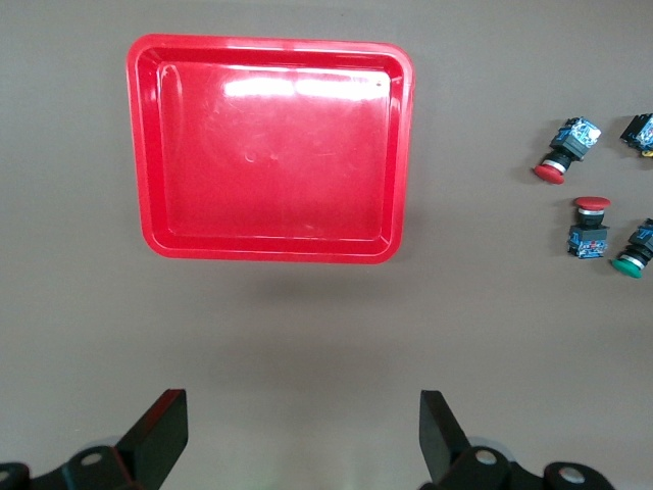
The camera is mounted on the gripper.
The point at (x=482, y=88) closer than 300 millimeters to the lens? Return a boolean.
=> false
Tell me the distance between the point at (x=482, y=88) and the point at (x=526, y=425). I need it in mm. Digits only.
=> 524
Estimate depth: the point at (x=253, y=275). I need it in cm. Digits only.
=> 55.6
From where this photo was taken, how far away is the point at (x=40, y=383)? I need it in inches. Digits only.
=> 23.7
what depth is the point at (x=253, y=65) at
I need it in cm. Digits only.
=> 47.6
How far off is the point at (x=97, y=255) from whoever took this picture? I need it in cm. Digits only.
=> 54.5
